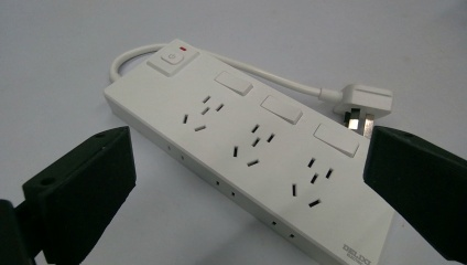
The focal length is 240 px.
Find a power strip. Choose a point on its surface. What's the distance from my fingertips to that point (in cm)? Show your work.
Where the fingertips would meet: at (253, 148), depth ≈ 11.4 cm
Power strip: at (274, 154), depth ≈ 15.9 cm
Forward = object depth - fingertip depth = 15.9 - 11.4 = 4.5 cm
Right of the fingertips ≈ 1.8 cm
Down from the fingertips ≈ 0.7 cm
Total distance = √(forward² + right² + down²) = √(4.5² + 1.8² + 0.7²) = 4.9 cm
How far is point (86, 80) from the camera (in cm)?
22.1
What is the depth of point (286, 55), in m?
0.248
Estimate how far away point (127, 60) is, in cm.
23.5
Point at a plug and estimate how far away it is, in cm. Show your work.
Position in the image: (364, 105)
Edge pixels: (342, 95), (382, 116)
Size in pixels = √((382 - 342)² + (116 - 95)²) = 45 px
Real size ≈ 3.6 cm
Distance from the camera = focal length × real size / size in pixels = 240 × 3.6 / 45 = 19.2 cm
